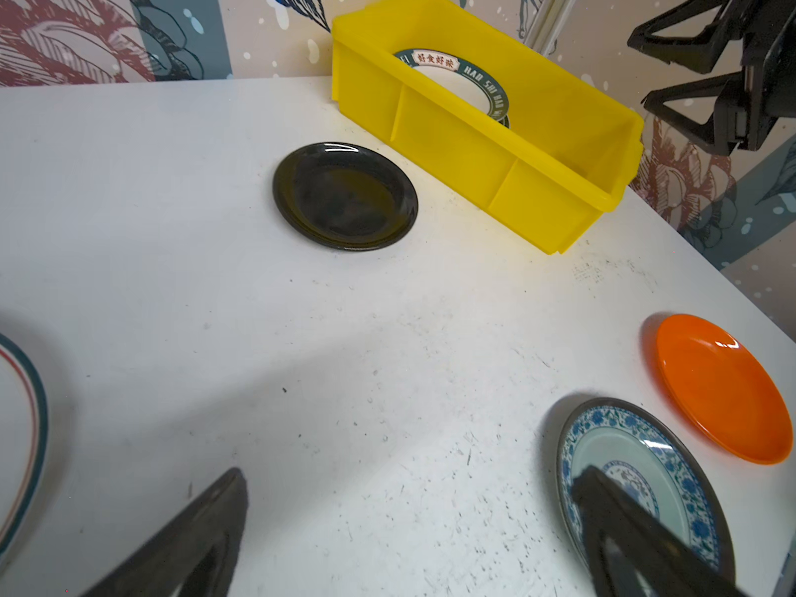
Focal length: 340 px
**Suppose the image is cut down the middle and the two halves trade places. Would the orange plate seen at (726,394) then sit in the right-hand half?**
no

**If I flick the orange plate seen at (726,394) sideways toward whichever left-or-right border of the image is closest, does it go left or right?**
right

